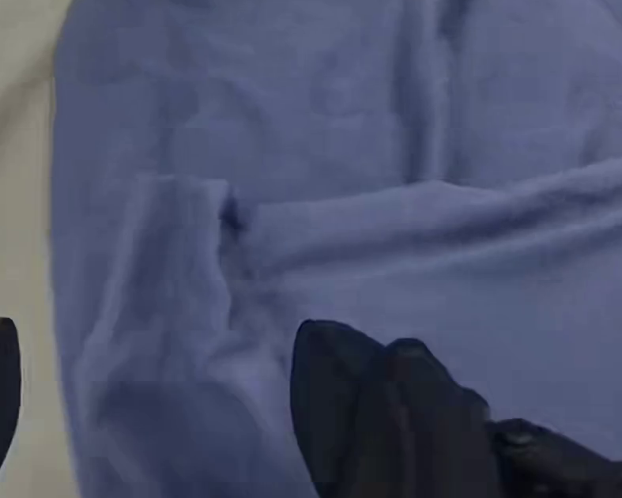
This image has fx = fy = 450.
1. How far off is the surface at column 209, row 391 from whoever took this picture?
157 mm
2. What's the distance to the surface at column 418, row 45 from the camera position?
213 mm
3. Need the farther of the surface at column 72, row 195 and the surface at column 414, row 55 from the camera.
The surface at column 414, row 55
